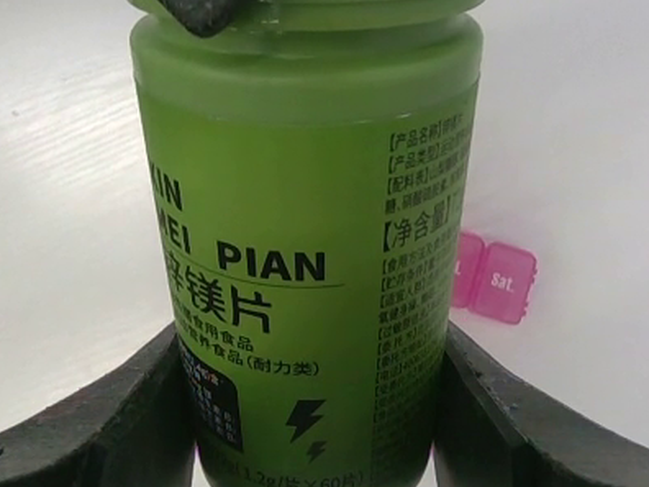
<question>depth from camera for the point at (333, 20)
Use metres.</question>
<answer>0.07 m</answer>
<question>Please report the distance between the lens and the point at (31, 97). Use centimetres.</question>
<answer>37 cm</answer>
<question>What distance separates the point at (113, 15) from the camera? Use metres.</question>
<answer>0.38 m</answer>
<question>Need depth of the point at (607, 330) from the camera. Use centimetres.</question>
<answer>35 cm</answer>
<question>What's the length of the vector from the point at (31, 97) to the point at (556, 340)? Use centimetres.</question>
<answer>33 cm</answer>
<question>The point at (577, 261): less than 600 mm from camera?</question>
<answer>yes</answer>
